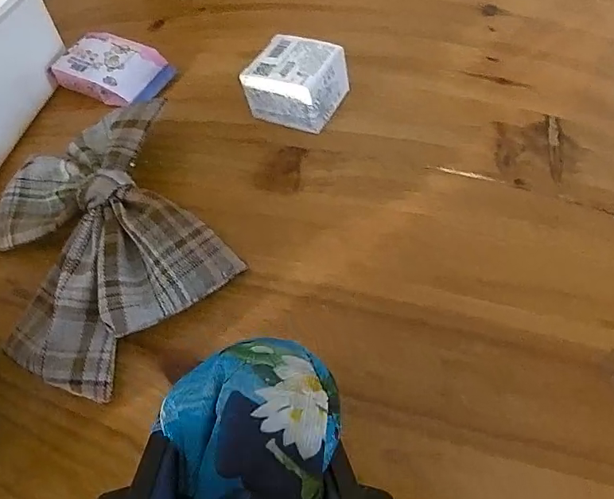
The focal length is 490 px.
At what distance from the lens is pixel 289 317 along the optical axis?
0.200m

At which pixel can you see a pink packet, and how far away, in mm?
[110, 67], 285 mm

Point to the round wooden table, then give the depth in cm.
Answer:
(476, 255), 20.4 cm

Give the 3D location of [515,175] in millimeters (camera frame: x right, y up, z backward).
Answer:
(104, 38, -224)

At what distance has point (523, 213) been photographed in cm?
21.2

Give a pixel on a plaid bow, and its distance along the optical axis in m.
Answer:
[110,246], 0.202 m

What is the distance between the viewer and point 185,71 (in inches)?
11.87

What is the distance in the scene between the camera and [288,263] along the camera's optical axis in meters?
0.214

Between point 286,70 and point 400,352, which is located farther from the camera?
point 286,70

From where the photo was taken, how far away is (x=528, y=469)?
0.156m

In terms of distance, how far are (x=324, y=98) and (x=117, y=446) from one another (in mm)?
194

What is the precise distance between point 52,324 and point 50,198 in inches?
3.30

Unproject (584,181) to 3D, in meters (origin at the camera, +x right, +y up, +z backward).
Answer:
(0.142, 0.037, -0.218)

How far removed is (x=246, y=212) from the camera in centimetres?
23.1

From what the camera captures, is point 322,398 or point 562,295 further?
point 562,295

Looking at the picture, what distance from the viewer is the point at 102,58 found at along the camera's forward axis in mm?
289

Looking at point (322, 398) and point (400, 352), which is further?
point (400, 352)

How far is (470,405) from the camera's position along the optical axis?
17.2cm

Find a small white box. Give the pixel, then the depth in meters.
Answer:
(297,78), 0.232 meters

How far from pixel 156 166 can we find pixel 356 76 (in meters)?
0.127

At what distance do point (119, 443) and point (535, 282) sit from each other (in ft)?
0.621
